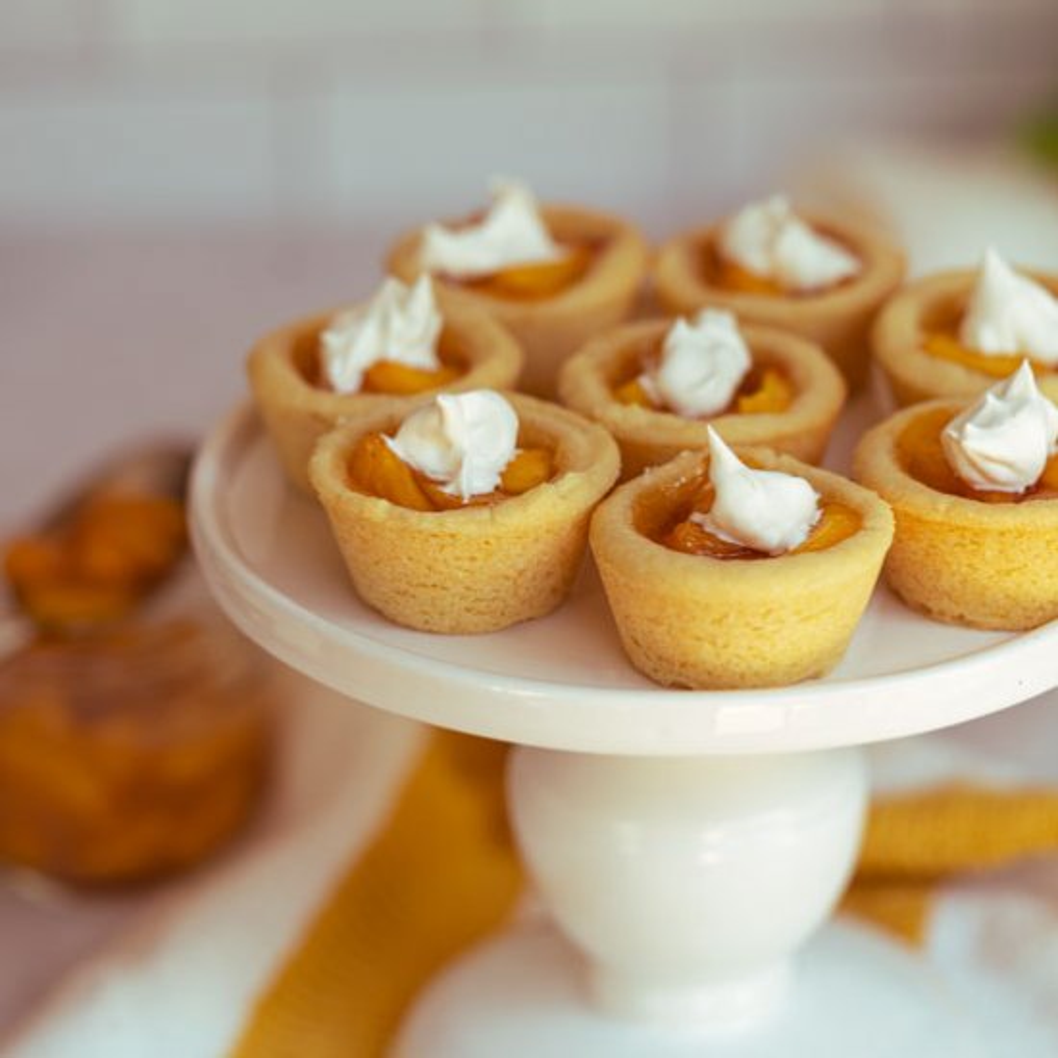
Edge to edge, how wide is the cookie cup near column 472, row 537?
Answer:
43 millimeters
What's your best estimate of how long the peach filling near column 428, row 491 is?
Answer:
32 millimeters
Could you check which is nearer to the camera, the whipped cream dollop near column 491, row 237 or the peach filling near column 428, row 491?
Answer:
The peach filling
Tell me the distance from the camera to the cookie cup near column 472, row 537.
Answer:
438 millimeters
